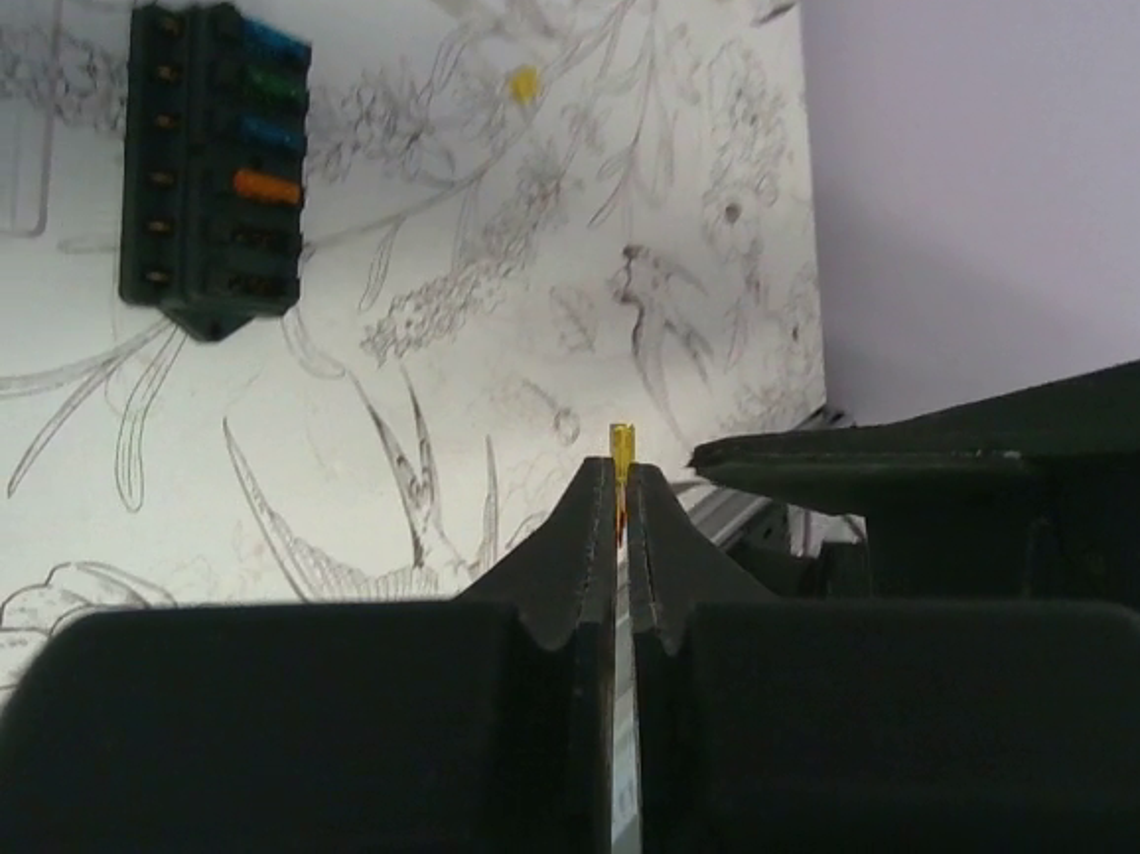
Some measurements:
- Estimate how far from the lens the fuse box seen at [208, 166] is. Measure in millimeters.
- 234 millimeters
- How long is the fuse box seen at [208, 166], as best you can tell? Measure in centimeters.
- 10.6 centimeters
